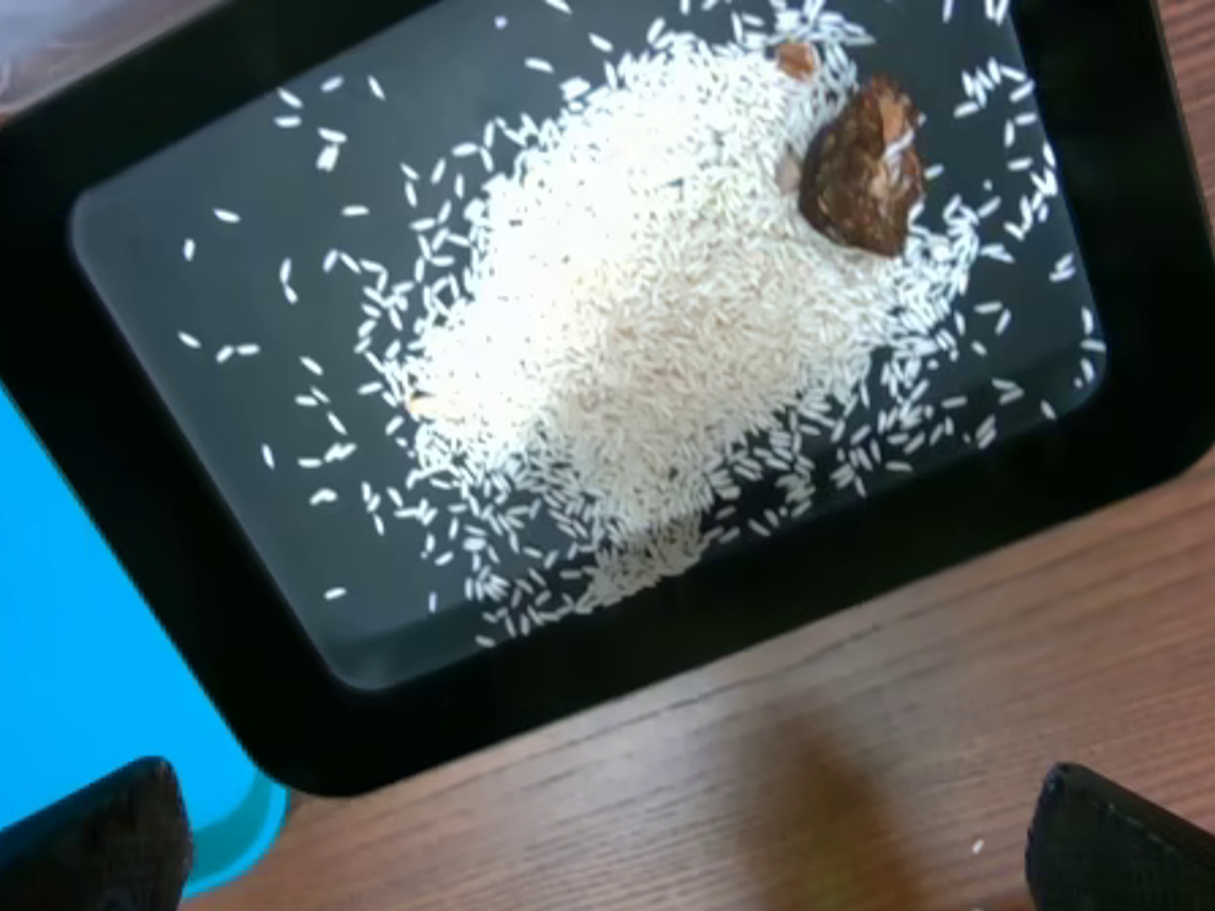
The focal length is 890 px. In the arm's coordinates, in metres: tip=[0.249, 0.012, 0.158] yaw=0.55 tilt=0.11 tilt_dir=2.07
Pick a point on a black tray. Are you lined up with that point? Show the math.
Black tray: pixel (354, 702)
Where the gripper would land: (604, 430)
Error right in the image ~ -0.078 m
Error up in the image ~ -0.088 m
Image right, in the arm's axes = (cos(yaw), sin(yaw)) = (cos(0.55), sin(0.55)) = (0.853, 0.523)
Image up, in the arm's axes = (-sin(yaw), cos(yaw)) = (-0.523, 0.853)
Move = error right * image right + error up * image up = -0.078 * (0.853, 0.523) + (-0.088) * (-0.523, 0.853) = (-0.021, -0.116) m
Goal = tip + move = (0.249, 0.012) + (-0.021, -0.116) = (0.228, -0.104) m
Length of the move = sqrt((-0.021)**2 + (-0.116)**2) = 0.118 m
Lined up (within 0.02 m)? 0.118 >= 0.02, so no
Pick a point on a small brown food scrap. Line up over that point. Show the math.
Small brown food scrap: pixel (863, 180)
Where the gripper would land: (604, 430)
Error right in the image ~ 0.058 m
Error up in the image ~ 0.066 m
Image right, in the arm's axes = (cos(yaw), sin(yaw)) = (cos(0.55), sin(0.55)) = (0.853, 0.523)
Image up, in the arm's axes = (-sin(yaw), cos(yaw)) = (-0.523, 0.853)
Move = error right * image right + error up * image up = 0.058 * (0.853, 0.523) + 0.066 * (-0.523, 0.853) = (0.015, 0.087) m
Goal = tip + move = (0.249, 0.012) + (0.015, 0.087) = (0.264, 0.099) m
Length of the move = sqrt(0.015**2 + 0.087**2) = 0.088 m
Already lined up (within 0.02 m)? 0.088 >= 0.02, so no
